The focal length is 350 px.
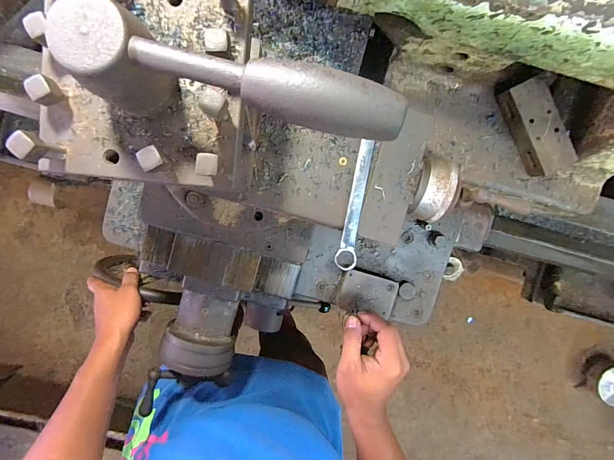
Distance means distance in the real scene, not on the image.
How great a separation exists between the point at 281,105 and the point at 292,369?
616 mm

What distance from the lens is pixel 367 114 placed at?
0.524ft

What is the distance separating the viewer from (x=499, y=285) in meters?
1.45

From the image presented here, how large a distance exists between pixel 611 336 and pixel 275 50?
1.68 meters

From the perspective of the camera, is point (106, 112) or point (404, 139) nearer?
point (106, 112)

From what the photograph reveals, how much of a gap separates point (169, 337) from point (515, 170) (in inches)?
19.74

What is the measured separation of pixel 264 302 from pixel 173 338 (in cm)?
13.1

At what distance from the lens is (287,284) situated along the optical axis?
0.49 metres

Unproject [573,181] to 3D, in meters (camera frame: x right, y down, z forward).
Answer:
(0.338, -0.061, 0.460)

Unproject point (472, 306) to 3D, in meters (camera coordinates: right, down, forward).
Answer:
(0.671, 0.314, 1.452)

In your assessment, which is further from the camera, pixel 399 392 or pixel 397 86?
pixel 399 392

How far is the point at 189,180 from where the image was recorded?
24.2 centimetres

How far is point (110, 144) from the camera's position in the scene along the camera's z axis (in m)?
0.24

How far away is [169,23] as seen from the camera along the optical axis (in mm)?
233

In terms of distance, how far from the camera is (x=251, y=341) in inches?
57.13

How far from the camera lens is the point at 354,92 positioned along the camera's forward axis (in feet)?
0.52

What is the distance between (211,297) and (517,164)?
433 millimetres

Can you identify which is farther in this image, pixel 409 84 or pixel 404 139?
pixel 409 84

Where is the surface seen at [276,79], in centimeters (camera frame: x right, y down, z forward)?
(-1.4, -7.0, 16.0)

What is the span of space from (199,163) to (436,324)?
1.43 meters

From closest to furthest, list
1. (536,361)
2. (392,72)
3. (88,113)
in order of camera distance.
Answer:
(88,113), (392,72), (536,361)

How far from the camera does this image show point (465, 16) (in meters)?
0.29

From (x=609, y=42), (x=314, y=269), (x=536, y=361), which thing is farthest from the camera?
(x=536, y=361)
